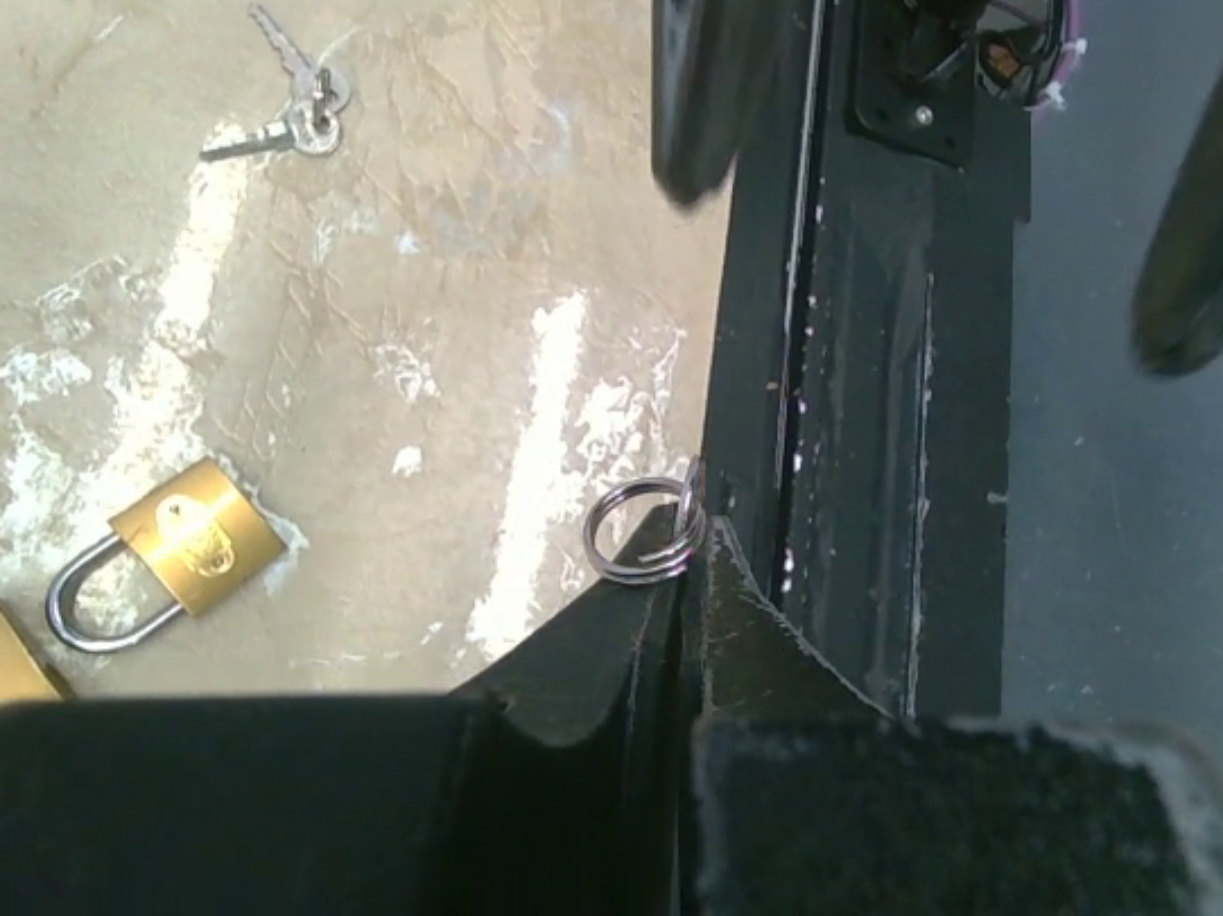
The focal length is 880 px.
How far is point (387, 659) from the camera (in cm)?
28.3
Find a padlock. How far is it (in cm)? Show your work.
Pixel: (193, 530)
Endpoints: (120, 515), (184, 611)
Span in pixels = √((184 − 120)² + (611 − 515)²) = 115 px
Real span ≈ 3.3 cm
Distance from the camera = focal length × real span ÷ span in pixels = 880 × 3.3 ÷ 115 = 25.3 cm
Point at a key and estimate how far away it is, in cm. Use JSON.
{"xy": [299, 66], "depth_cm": 30.7}
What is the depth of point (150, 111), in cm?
28.3
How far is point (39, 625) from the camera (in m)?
0.244
